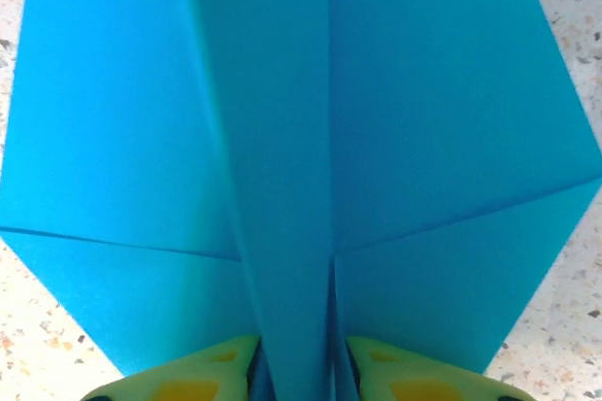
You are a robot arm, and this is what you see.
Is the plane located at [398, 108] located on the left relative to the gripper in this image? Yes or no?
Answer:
no
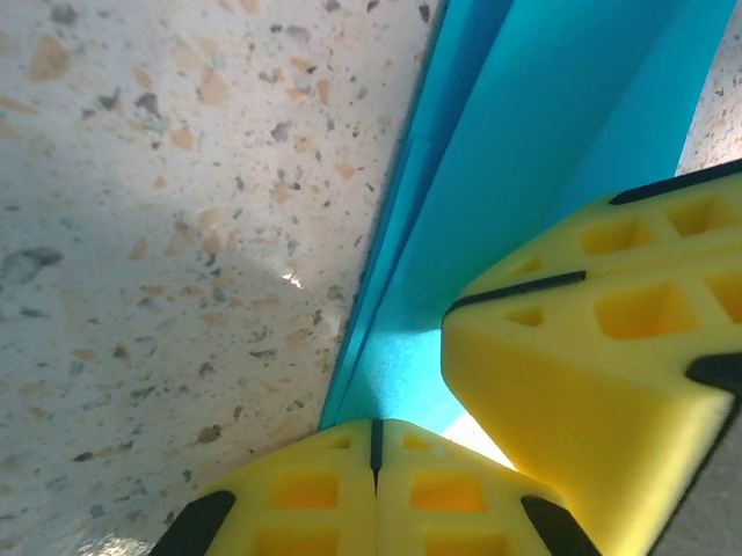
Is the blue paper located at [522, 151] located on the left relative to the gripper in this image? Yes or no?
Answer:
no
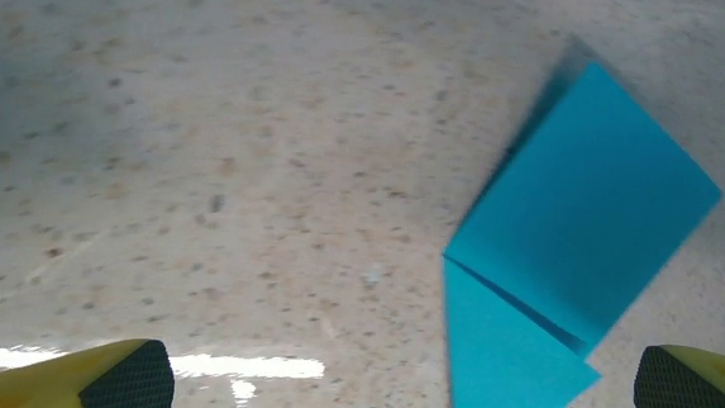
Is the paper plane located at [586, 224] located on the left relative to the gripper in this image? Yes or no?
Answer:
no
